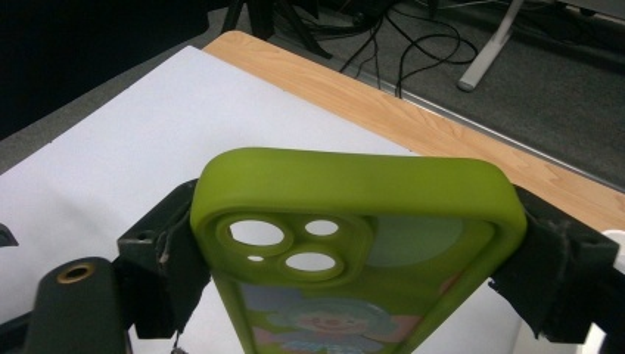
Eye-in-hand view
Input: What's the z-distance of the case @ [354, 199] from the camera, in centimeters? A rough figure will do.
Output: approx. 6cm
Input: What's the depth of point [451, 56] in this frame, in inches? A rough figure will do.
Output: approx. 58in
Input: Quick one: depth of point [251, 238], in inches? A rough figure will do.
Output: approx. 13in
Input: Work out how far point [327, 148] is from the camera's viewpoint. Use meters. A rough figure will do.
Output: approx. 0.41m
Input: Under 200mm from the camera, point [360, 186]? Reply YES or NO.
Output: YES
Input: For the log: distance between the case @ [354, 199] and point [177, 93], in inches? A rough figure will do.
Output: approx. 18in
